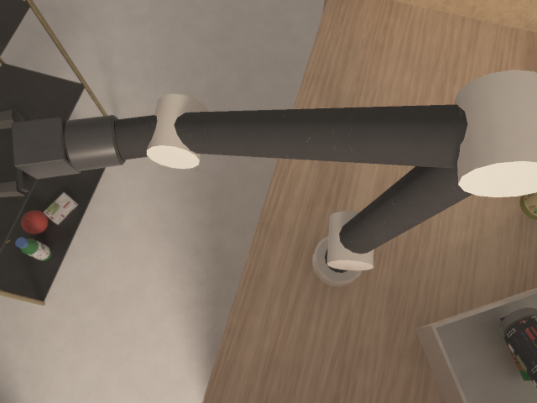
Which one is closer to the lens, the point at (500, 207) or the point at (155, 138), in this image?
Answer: The point at (155, 138).
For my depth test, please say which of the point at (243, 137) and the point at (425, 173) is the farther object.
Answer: The point at (243, 137).
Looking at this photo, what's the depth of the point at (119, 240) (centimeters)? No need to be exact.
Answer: 147 cm.
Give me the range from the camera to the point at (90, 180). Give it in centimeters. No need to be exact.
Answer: 154 cm.
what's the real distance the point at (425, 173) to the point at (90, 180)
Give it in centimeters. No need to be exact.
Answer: 138 cm.
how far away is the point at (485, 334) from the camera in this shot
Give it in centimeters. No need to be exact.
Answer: 72 cm.
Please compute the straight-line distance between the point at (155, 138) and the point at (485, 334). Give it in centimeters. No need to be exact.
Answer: 60 cm.
